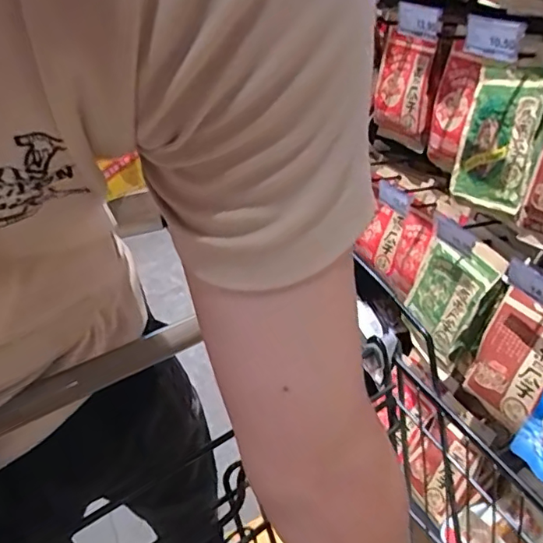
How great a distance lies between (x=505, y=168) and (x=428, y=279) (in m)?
0.258

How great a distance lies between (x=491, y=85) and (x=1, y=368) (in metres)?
0.770

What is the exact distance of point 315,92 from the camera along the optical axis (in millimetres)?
166

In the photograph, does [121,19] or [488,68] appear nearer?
[121,19]

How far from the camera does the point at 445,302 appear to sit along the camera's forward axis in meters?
0.929

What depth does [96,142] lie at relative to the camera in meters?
0.185

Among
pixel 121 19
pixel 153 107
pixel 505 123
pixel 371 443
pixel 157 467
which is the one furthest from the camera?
pixel 505 123

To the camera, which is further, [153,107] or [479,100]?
[479,100]

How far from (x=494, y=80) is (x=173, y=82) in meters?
0.784

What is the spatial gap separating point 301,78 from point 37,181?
109 millimetres

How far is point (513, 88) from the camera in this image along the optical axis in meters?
0.776

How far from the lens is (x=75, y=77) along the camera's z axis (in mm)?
160

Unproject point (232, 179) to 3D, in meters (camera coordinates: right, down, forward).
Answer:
(-0.013, -0.030, 0.180)

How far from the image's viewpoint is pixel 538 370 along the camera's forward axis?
0.756 metres

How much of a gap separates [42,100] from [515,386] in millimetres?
807

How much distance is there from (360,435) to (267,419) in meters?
0.056

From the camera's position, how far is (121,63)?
152mm

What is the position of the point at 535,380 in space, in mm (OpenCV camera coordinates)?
(405, 167, 758)

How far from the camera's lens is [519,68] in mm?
770

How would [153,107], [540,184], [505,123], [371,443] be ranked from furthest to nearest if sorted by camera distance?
1. [505,123]
2. [540,184]
3. [371,443]
4. [153,107]

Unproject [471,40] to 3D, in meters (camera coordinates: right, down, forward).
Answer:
(0.279, -0.320, 0.731)

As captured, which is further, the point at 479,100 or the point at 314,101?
the point at 479,100

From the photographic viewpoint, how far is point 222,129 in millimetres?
168
